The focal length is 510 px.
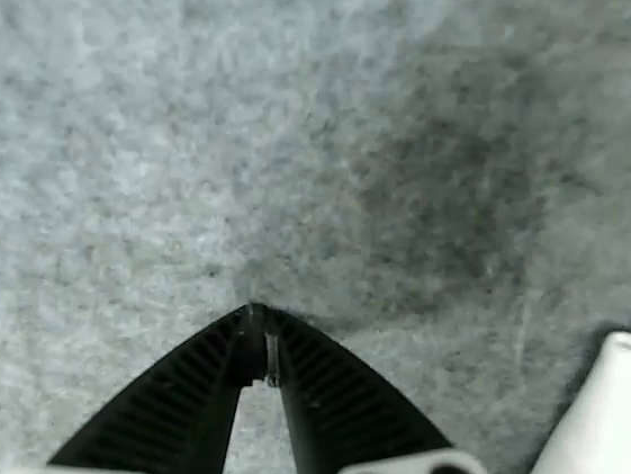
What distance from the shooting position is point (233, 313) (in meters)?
0.113

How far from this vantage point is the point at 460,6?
8.0 centimetres

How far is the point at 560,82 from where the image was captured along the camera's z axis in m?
0.089

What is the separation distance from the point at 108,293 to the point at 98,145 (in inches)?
1.38

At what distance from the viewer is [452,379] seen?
132 mm

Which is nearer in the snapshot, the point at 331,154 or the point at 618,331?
the point at 331,154

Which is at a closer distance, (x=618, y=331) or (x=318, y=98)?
(x=318, y=98)

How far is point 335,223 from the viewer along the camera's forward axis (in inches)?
4.04

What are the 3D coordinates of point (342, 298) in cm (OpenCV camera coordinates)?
(0.6, 1.4, 11.4)

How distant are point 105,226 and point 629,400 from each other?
0.412 feet

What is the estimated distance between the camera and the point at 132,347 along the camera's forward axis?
0.119m

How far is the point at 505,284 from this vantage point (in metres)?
0.114

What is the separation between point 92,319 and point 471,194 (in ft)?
0.280

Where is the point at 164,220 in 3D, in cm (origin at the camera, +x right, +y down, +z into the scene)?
(-3.0, -0.3, 9.9)

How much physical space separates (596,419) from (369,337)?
0.061 m

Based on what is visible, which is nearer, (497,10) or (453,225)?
(497,10)

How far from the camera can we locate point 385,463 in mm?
78

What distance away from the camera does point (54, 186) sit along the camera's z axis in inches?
3.65

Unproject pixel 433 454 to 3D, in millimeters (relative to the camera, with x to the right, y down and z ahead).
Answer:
(18, 33, 80)

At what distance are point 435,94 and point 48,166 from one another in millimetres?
69

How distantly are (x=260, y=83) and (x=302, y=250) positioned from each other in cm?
3.6
